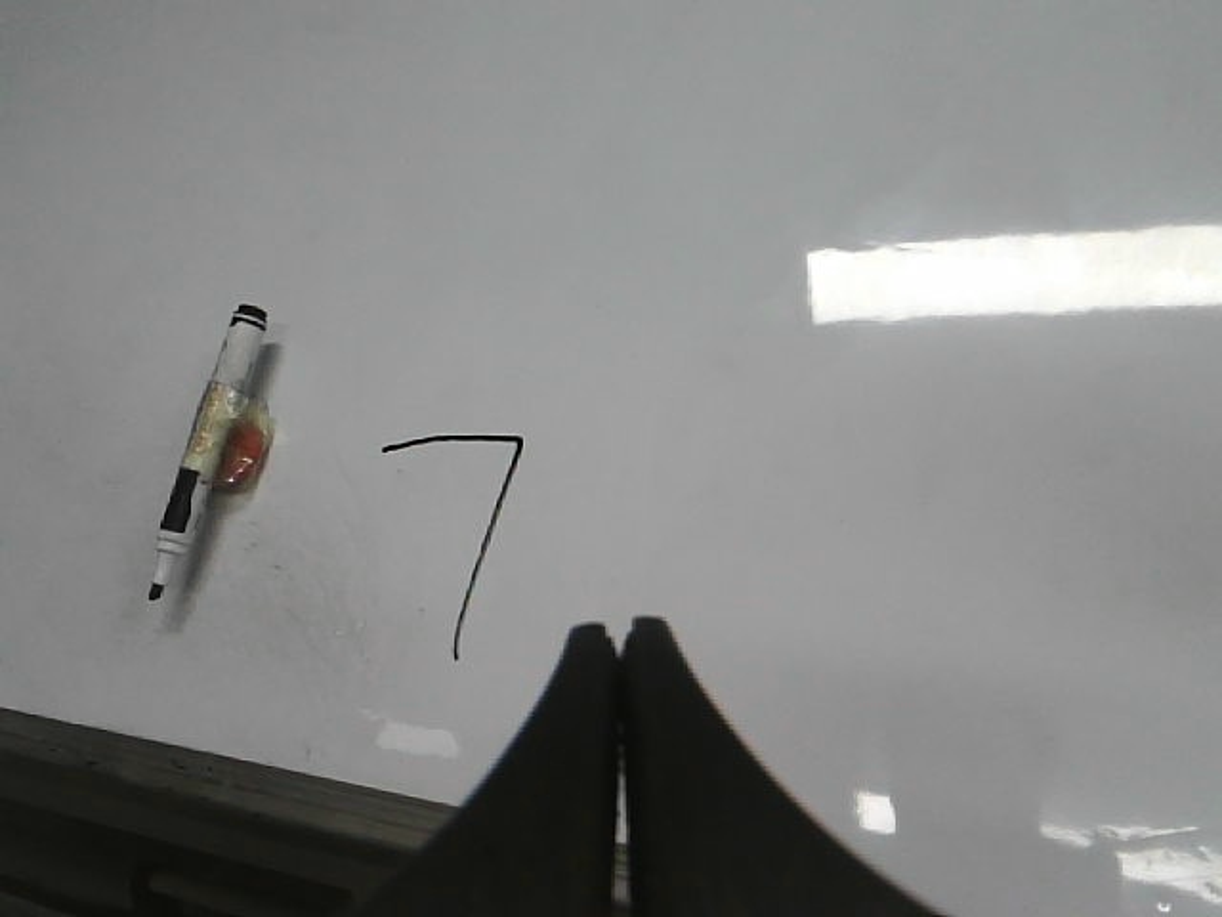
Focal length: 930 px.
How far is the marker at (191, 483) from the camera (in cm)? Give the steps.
Actual span ≈ 13.7 cm
Opposite edges: (149, 596), (258, 309)
Span in the image = √((258 − 149)² + (596 − 309)²) = 307 px
Depth = focal length × actual span ÷ span in the image = 930 × 13.7 ÷ 307 = 41.5 cm
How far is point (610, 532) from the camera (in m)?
0.364
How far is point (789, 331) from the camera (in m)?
0.363
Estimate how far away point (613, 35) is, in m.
0.441
